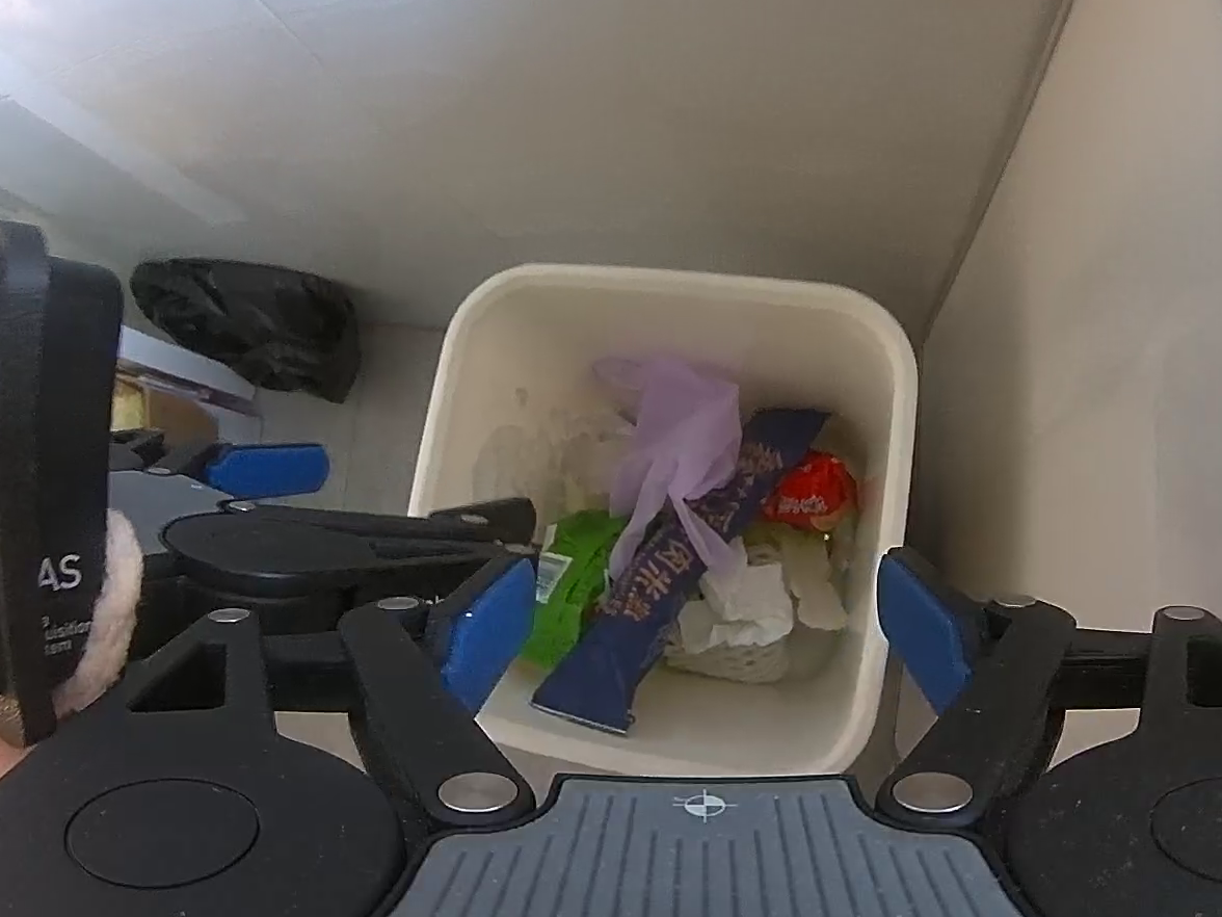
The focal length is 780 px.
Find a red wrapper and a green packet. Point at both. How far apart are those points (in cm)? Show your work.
Red wrapper: pixel (813, 497), depth ≈ 43.3 cm
Green packet: pixel (577, 544), depth ≈ 40.8 cm
Offset in the image plane ≈ 13.2 cm
Depth offset = 43.3 - 40.8 = 2.5 cm
Distance = √(offset in the image plane² + depth offset²) = √(13.2² + 2.5²) = 13.4 cm
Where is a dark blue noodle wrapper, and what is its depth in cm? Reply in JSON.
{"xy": [593, 685], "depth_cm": 33.9}
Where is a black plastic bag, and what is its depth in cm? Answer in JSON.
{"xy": [282, 329], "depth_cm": 66.9}
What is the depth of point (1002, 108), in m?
0.317
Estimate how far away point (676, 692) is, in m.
0.434
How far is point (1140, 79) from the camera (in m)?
0.188
